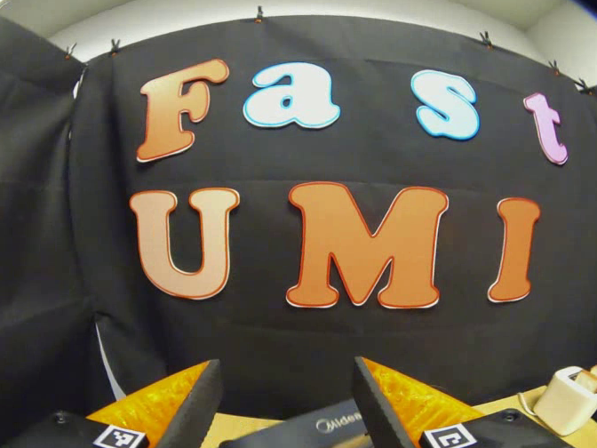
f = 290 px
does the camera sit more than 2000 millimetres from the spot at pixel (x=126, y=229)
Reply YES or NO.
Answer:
NO
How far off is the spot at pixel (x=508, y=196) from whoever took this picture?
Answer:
601 millimetres
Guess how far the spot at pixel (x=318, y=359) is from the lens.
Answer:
628 millimetres
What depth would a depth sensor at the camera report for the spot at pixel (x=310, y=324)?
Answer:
629 millimetres
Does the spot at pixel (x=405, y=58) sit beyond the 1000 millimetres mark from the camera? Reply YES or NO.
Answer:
NO
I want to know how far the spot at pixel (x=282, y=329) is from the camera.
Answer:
635 millimetres
